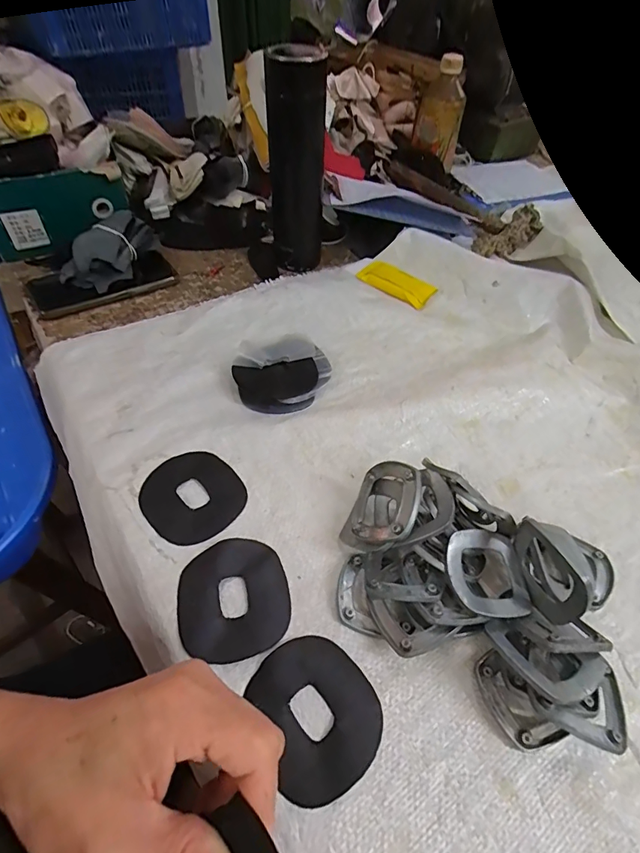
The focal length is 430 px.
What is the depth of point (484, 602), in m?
0.289
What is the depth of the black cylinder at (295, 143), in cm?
52.0
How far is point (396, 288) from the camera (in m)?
0.566
